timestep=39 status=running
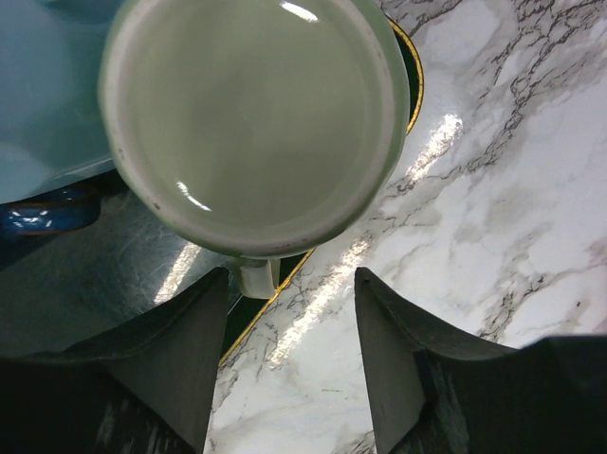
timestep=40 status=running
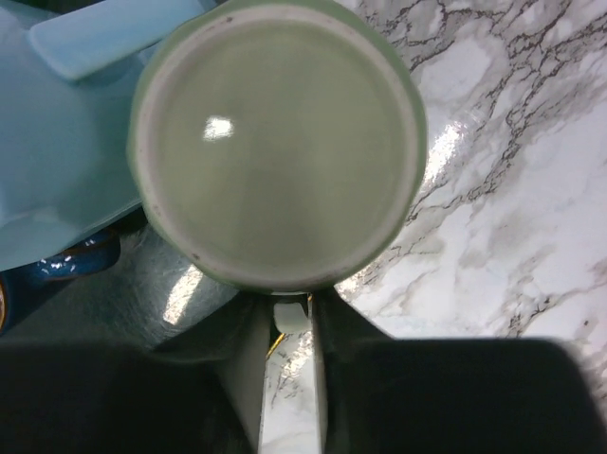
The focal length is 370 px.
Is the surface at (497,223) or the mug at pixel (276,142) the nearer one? The mug at pixel (276,142)
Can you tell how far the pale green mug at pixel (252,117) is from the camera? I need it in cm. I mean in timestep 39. Around 9.2 centimeters
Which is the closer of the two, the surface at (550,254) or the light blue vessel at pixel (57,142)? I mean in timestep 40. The light blue vessel at pixel (57,142)
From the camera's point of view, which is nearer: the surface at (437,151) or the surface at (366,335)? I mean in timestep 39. The surface at (366,335)
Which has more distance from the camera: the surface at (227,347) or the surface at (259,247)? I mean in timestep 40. The surface at (259,247)
